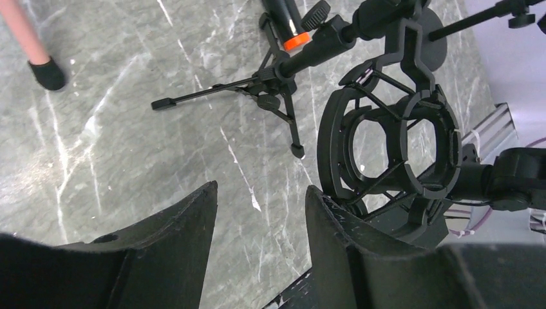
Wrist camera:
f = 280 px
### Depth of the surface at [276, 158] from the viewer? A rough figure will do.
The camera is 0.35 m from the surface at [276, 158].

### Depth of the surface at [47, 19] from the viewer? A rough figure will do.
The camera is 0.24 m from the surface at [47, 19].

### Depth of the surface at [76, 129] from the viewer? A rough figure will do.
The camera is 0.25 m from the surface at [76, 129].

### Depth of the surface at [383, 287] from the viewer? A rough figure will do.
The camera is 0.05 m from the surface at [383, 287].

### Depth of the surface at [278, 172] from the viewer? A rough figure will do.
The camera is 0.35 m from the surface at [278, 172].

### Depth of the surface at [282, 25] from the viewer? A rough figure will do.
The camera is 0.33 m from the surface at [282, 25].

